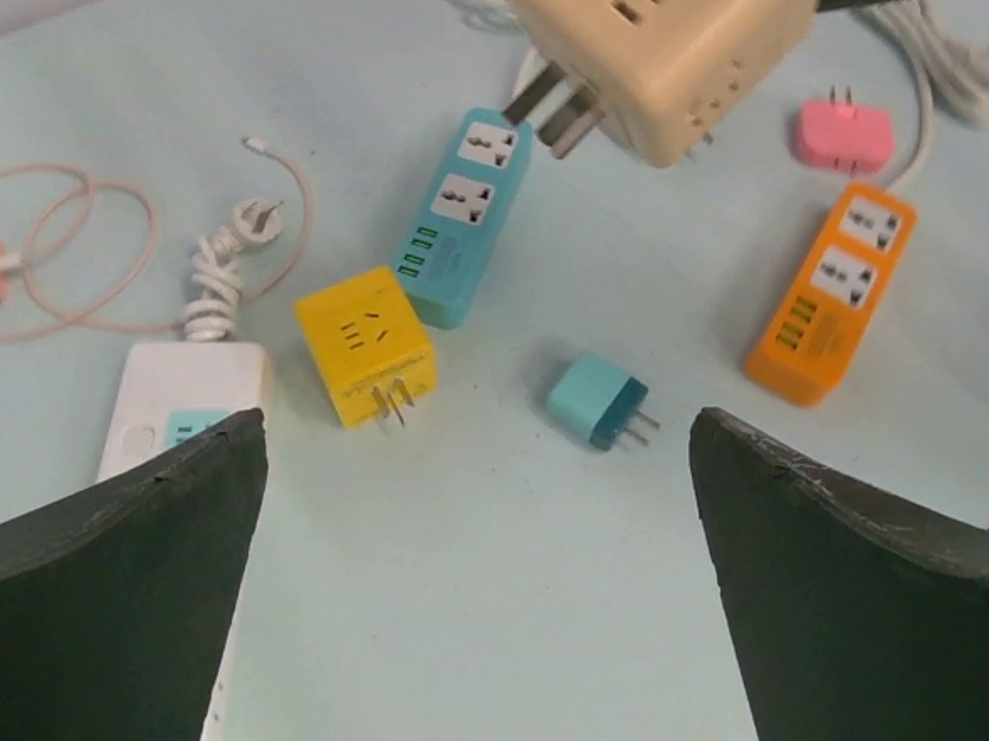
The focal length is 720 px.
> A horizontal scan of the image sees the yellow cube plug seen at x=366, y=338 before the white power strip seen at x=188, y=380. At which edge, right or left, does the scan finish?
left
> From the camera's view, which of the two is not the leftmost: the yellow cube plug seen at x=366, y=338 or the white power strip seen at x=188, y=380?
the yellow cube plug
